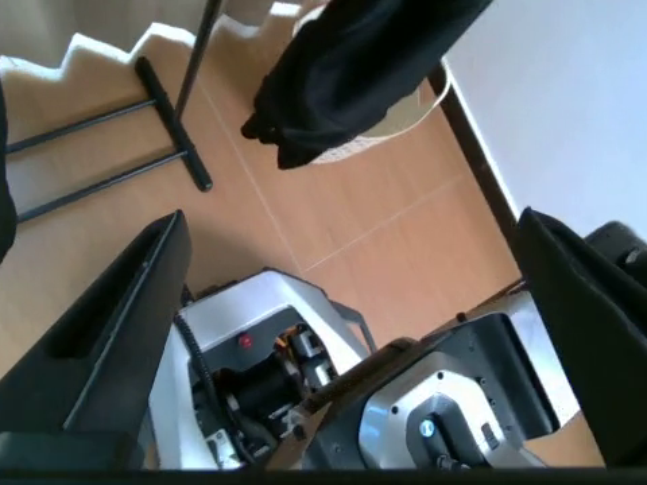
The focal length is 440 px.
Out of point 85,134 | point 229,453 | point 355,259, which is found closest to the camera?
point 229,453

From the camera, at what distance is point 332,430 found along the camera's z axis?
388mm

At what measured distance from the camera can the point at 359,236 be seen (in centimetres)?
145.9

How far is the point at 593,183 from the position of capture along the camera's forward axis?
1378 millimetres

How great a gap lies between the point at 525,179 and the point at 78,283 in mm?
1447

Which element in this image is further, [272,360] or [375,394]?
[272,360]

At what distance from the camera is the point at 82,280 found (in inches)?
43.51

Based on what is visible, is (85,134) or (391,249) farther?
(391,249)

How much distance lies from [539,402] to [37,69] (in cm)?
131.3

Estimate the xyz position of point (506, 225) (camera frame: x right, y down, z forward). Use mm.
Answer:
(709, -66, 1711)

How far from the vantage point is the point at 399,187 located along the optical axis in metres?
1.556

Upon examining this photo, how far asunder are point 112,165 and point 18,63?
0.324m

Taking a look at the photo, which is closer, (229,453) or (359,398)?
(359,398)

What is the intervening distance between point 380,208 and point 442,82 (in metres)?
0.542

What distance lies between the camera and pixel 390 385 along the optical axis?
16.43 inches

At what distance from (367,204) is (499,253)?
0.599 meters

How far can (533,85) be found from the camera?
1392 millimetres

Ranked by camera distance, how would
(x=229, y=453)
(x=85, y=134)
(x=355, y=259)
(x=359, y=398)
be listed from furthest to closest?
(x=355, y=259)
(x=85, y=134)
(x=229, y=453)
(x=359, y=398)

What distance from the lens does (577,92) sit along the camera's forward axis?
1.292 m

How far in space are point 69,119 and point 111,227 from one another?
30.4cm

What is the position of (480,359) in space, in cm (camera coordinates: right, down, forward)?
(16.8, 12.4, 47.0)

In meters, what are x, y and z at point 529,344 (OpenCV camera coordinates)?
(0.215, 0.106, 0.459)

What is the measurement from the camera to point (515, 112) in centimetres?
147.9
